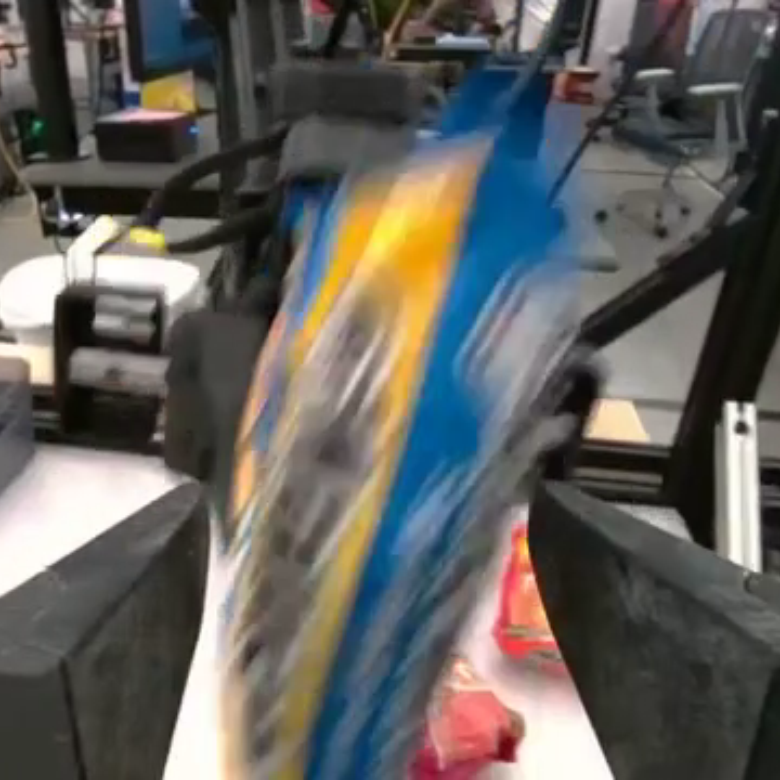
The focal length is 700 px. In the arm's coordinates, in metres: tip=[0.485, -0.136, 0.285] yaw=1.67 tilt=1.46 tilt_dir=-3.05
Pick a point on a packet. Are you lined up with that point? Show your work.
Packet: at (367, 412)
Spot straight below the gripper: (374, 518)
Gap right in the picture: about -0.001 m
Gap up in the picture: about 0.007 m
Picture right, in the arm's axes = (cos(yaw), sin(yaw)) = (cos(1.67), sin(1.67)) = (-0.099, 0.995)
Picture up, in the arm's axes = (-sin(yaw), cos(yaw)) = (-0.995, -0.099)
Move = gap right * picture right + gap up * picture up = -0.001 * (-0.099, 0.995) + 0.007 * (-0.995, -0.099) = (-0.007, -0.002) m
New position = tip + move = (0.485, -0.136) + (-0.007, -0.002) = (0.478, -0.138) m
Distance to move = sqrt((-0.007)^2 + (-0.002)^2) = 0.007 m
Lined up (within 0.02 m)? 0.007 < 0.02, so yes
